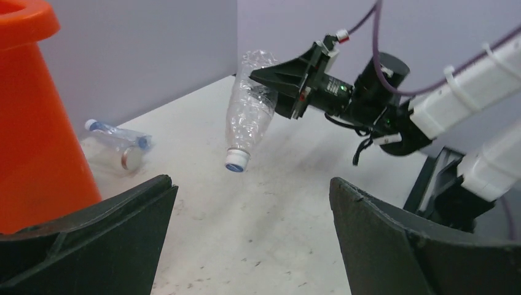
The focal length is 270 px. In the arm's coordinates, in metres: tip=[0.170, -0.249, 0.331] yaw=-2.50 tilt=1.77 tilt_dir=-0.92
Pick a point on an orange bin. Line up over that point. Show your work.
Orange bin: at (48, 185)
Spot straight below the gripper: below the image
Error right in the image ~ -0.212 m
Error up in the image ~ 0.081 m
Image right, in the arm's axes = (cos(yaw), sin(yaw)) = (cos(-2.50), sin(-2.50)) = (-0.801, -0.598)
Image up, in the arm's axes = (-sin(yaw), cos(yaw)) = (0.598, -0.801)
Move = error right * image right + error up * image up = -0.212 * (-0.801, -0.598) + 0.081 * (0.598, -0.801) = (0.218, 0.062) m
Goal = tip + move = (0.170, -0.249) + (0.218, 0.062) = (0.388, -0.187) m
Length of the move = sqrt(0.218**2 + 0.062**2) = 0.227 m
Already lined up (within 0.02 m)? 0.227 >= 0.02, so no
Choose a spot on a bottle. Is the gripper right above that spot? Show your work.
Bottle: at (250, 112)
Spot straight below the gripper: below the image
Error right in the image ~ -0.006 m
Error up in the image ~ 0.216 m
Image right, in the arm's axes = (cos(yaw), sin(yaw)) = (cos(-2.50), sin(-2.50)) = (-0.801, -0.598)
Image up, in the arm's axes = (-sin(yaw), cos(yaw)) = (0.598, -0.801)
Move = error right * image right + error up * image up = -0.006 * (-0.801, -0.598) + 0.216 * (0.598, -0.801) = (0.134, -0.169) m
Goal = tip + move = (0.170, -0.249) + (0.134, -0.169) = (0.304, -0.418) m
Length of the move = sqrt(0.134**2 + (-0.169)**2) = 0.216 m
Lined up (within 0.02 m)? 0.216 >= 0.02, so no
